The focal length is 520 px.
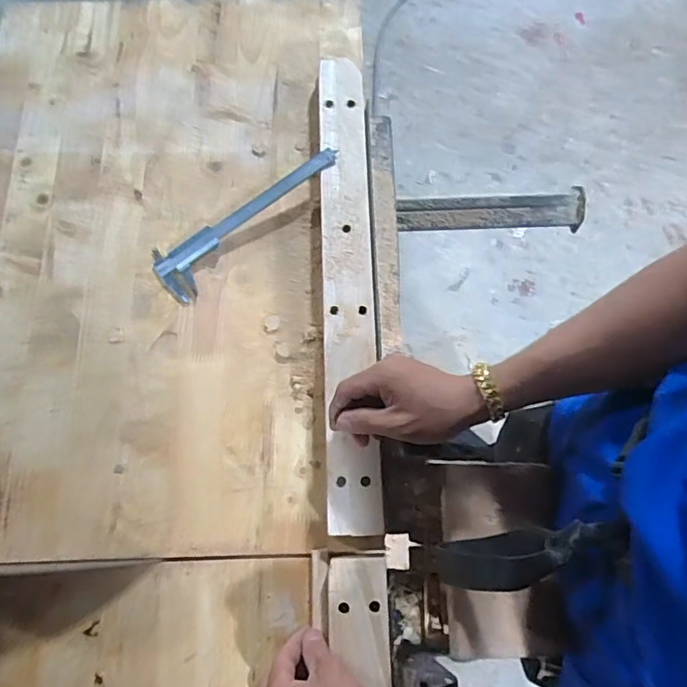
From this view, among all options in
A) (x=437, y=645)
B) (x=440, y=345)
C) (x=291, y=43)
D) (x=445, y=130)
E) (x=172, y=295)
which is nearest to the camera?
(x=437, y=645)

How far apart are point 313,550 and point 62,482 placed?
25.1 cm

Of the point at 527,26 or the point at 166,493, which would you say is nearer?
the point at 166,493

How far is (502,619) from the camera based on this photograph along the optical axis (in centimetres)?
43.7

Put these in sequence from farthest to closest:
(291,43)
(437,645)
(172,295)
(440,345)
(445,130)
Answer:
1. (445,130)
2. (440,345)
3. (291,43)
4. (172,295)
5. (437,645)

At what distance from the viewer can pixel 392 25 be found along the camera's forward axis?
160.6 centimetres

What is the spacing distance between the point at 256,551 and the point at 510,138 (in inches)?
53.82

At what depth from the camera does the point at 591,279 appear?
1337 mm

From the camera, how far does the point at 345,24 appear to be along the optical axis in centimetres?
66.0

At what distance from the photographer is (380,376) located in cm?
41.2

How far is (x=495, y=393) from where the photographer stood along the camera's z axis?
39.4cm

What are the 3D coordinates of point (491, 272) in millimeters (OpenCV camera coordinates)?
(387, -185, 1352)

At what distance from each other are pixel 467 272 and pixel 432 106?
525 millimetres

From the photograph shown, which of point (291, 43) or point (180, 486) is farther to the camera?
point (291, 43)

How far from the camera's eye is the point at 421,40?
158.9cm

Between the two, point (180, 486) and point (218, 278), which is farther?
point (218, 278)

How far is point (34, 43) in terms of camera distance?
65.7 cm

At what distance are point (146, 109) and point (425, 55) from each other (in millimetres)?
1217

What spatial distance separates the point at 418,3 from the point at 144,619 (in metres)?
1.82

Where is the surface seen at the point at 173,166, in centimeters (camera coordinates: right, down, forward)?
(-19.8, -20.7, 60.6)

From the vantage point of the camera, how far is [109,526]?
48.6cm

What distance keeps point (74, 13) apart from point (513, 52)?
1311 mm

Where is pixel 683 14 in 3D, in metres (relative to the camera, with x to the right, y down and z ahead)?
(1.008, -0.976, 1.537)
